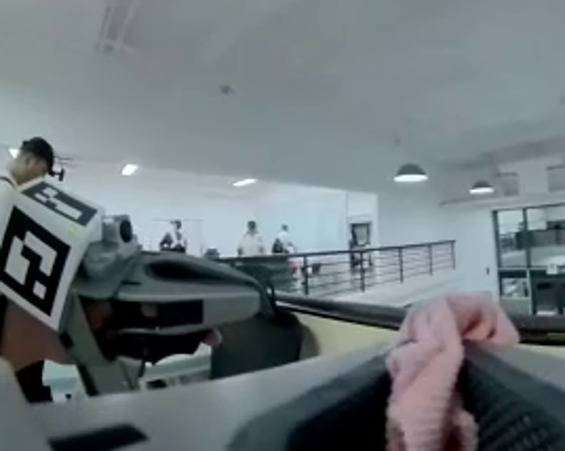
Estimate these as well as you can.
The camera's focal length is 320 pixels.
- Point (249, 323) vs the cloth at (431, 418), which is nearer the lens?
A. point (249, 323) B. the cloth at (431, 418)
- B.
- How far into the scene is point (254, 125), counting from the camera?
A. 455.9 cm B. 857.0 cm C. 242.5 cm D. 1611.0 cm
- A.
- Relative to the camera, is point (445, 323) nearer than point (308, 315)?
A. Yes B. No
- A.
- Okay, point (157, 308) versus point (517, 129): which one's closer to the camera?
A. point (157, 308) B. point (517, 129)
- A.
- Any idea how far point (249, 323) is from the cloth at (431, 418)?
A. 117.1 cm B. 328.9 cm C. 551.2 cm D. 196.2 cm
- A.
- Estimate how far from the lens point (222, 161) is.
A. 470.7 cm B. 726.8 cm
- A.
- Work out how far point (308, 315) is from point (157, 308).
A. 857.5 cm B. 407.6 cm C. 92.1 cm D. 193.8 cm
- C.
